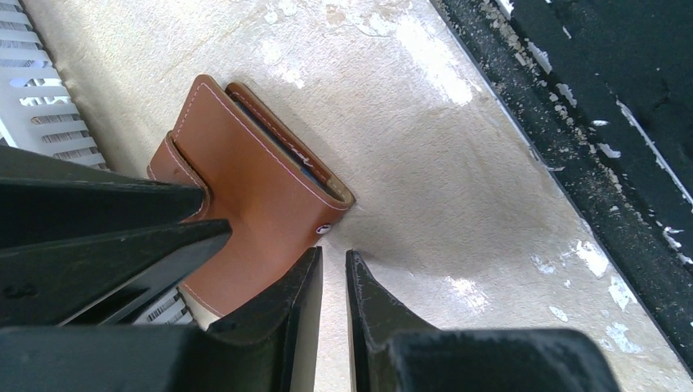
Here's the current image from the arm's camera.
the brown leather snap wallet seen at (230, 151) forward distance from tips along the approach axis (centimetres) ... 3.0
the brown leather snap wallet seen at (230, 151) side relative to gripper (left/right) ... left
